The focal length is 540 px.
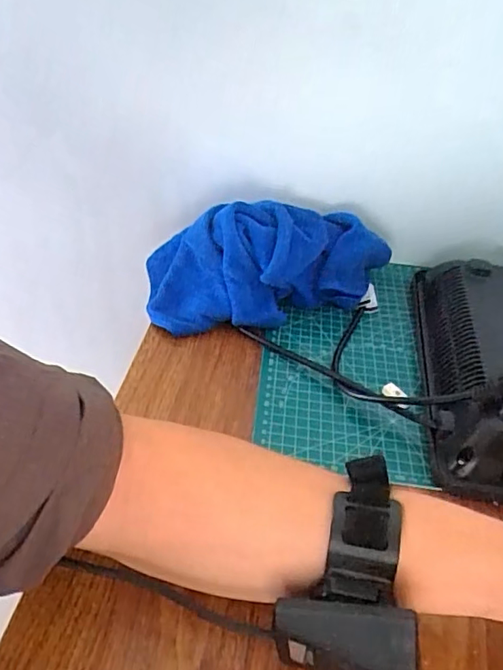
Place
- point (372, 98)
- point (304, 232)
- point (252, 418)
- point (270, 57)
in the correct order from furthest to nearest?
point (304, 232)
point (252, 418)
point (372, 98)
point (270, 57)

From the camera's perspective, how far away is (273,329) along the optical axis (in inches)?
20.12

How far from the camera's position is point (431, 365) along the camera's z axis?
1.633 ft

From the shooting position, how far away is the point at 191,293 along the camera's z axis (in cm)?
52.3

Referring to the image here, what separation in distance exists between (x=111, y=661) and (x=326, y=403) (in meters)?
0.24

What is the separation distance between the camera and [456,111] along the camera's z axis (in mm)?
426

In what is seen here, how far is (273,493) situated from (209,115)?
382mm

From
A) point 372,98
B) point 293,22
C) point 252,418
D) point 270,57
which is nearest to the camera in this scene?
point 293,22

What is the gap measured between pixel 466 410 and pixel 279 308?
0.641 ft

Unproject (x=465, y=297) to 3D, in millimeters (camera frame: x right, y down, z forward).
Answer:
(207, -36, 519)

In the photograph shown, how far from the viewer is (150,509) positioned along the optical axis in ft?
0.96

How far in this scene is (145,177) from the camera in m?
0.69

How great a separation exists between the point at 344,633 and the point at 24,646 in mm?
180

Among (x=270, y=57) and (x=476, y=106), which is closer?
(x=270, y=57)

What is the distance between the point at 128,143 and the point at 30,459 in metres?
0.49

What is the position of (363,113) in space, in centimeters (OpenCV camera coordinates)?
(8.7, -17.3, 41.9)

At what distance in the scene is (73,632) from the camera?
309mm

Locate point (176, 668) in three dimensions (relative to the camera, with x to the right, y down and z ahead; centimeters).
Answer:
(-4.2, 18.7, 30.2)

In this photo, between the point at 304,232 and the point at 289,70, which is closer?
the point at 289,70

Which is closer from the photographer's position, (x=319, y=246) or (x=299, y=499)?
(x=299, y=499)

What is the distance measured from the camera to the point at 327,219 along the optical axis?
1.778 ft

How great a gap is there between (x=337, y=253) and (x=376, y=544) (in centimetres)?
31.9

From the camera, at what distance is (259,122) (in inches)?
19.16
